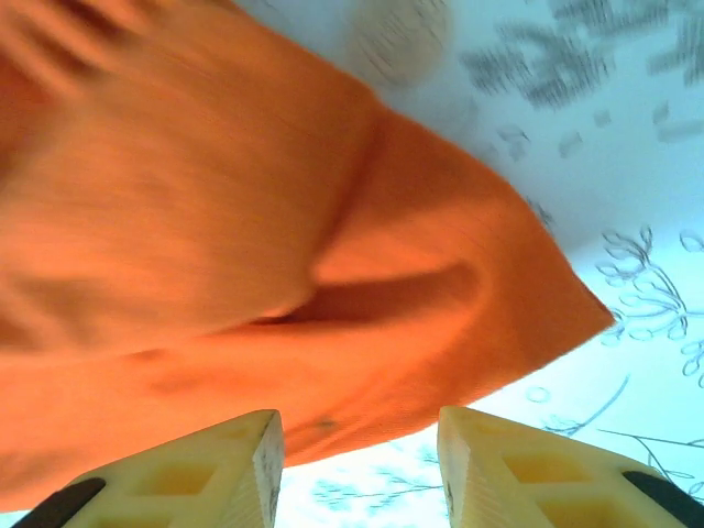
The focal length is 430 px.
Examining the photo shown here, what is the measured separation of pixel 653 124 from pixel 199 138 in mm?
108

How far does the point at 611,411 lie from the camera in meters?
0.13

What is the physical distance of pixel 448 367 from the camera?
131 millimetres

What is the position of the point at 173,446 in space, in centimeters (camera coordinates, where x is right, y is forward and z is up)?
(-3.1, 7.3, -3.1)

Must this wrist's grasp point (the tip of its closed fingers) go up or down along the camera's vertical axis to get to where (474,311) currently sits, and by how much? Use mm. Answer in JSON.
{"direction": "up", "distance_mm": 22}

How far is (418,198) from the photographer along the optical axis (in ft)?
0.39

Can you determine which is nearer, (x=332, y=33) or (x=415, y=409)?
(x=332, y=33)

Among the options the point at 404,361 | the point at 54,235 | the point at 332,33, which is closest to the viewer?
the point at 54,235

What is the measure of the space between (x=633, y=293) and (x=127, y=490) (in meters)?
0.12

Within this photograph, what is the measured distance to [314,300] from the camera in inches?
5.40

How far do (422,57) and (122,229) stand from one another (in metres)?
0.09

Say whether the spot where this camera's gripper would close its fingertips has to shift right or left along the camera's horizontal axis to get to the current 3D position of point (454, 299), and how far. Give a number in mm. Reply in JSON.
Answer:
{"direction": "right", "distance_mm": 28}

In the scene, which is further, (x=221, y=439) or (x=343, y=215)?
(x=343, y=215)

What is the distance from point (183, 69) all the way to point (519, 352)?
110 mm

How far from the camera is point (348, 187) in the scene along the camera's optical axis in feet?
0.38

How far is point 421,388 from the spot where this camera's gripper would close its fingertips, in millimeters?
49

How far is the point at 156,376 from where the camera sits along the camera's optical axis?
0.17 meters

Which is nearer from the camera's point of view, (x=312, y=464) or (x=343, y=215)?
(x=343, y=215)

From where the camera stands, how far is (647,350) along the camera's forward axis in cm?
12.1

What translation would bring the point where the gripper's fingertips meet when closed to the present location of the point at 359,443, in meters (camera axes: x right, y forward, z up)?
(0.000, 0.061, -0.029)

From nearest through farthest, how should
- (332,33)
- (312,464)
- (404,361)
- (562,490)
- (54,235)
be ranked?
1. (562,490)
2. (54,235)
3. (332,33)
4. (404,361)
5. (312,464)

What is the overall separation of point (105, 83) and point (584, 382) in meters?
0.15

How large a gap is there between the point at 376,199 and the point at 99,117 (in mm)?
70

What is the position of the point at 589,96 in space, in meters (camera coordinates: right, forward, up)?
(0.058, 0.105, 0.041)

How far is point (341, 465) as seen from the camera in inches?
6.66

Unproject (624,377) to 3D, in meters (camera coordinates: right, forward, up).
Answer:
(0.079, 0.125, -0.034)

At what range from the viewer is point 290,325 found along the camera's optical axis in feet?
0.46
